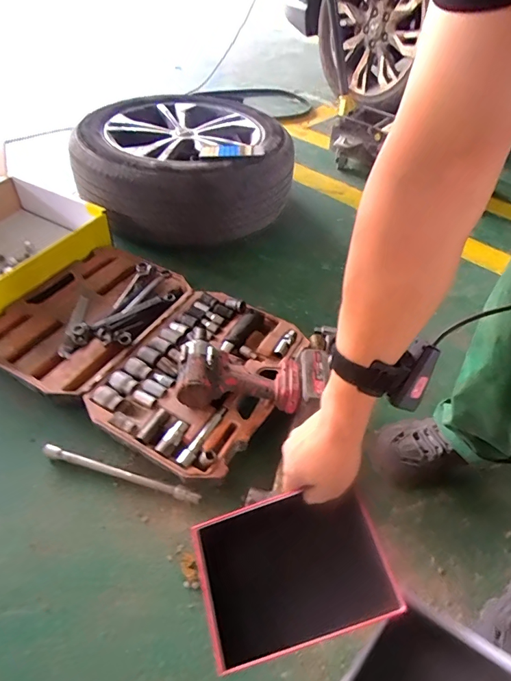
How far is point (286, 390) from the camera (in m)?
0.680
